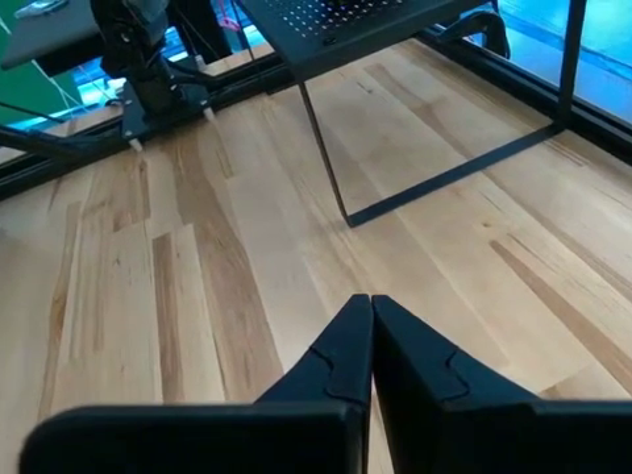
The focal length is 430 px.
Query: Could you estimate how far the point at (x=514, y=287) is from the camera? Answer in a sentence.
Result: Along the camera's viewing axis, the point at (x=514, y=287) is 28.8 centimetres out.
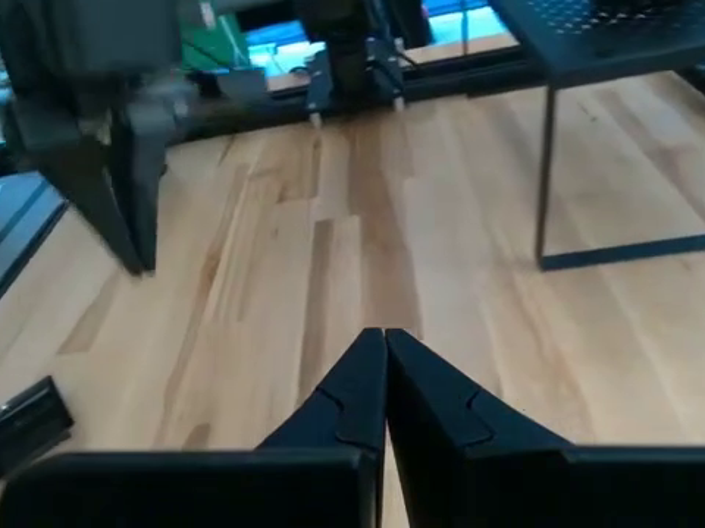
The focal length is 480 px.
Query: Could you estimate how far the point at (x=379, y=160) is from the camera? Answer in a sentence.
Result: Along the camera's viewing axis, the point at (x=379, y=160) is 51.4 centimetres out.
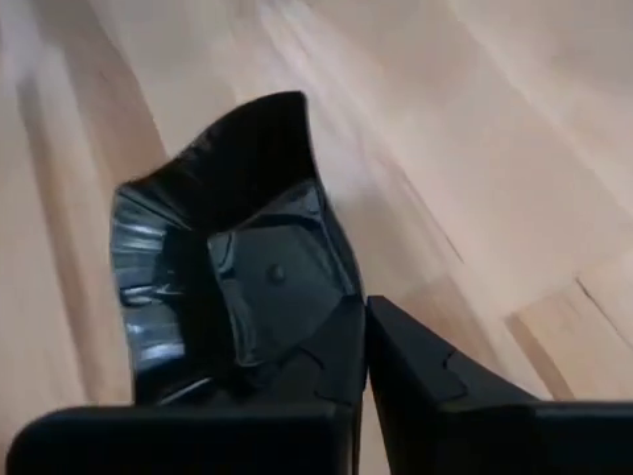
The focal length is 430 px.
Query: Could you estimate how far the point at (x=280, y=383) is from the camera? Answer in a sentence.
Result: Along the camera's viewing axis, the point at (x=280, y=383) is 6.4 centimetres out.
